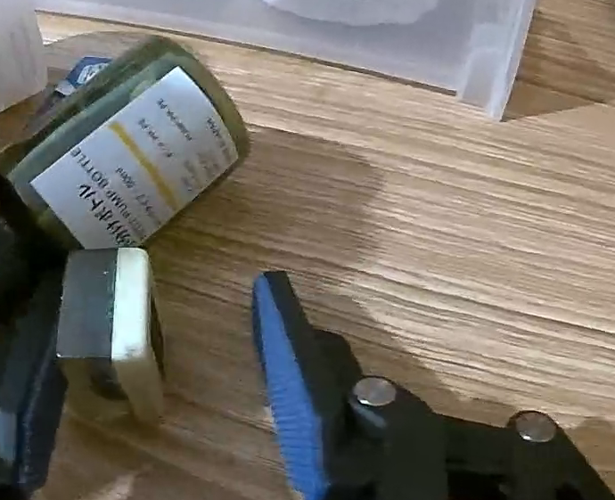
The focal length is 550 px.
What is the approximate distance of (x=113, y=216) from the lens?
11.4cm

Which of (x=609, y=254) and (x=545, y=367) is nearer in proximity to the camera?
(x=545, y=367)

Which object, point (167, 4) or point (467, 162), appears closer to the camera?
point (467, 162)

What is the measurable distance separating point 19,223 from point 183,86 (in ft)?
0.159

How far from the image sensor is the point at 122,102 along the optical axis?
11.3 centimetres

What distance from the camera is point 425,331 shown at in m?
0.135

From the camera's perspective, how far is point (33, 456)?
68 mm

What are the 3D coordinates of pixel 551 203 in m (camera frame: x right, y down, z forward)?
(0.078, -0.011, 0.163)

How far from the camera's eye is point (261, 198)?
0.158 m

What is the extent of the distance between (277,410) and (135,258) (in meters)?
0.040

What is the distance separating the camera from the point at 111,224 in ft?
0.375

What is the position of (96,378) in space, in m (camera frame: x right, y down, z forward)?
(-0.037, 0.025, 0.095)

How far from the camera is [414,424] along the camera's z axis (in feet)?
0.258

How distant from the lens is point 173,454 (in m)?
0.112

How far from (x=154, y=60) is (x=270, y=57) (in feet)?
0.292

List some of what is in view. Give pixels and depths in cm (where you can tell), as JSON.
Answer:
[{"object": "small grey-and-cream block", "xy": [113, 327], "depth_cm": 9.4}, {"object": "dark green pump bottle", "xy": [127, 158], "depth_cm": 11.3}, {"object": "clear plastic bin", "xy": [501, 24]}]

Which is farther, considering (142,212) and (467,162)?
(467,162)

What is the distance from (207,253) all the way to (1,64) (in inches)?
3.41
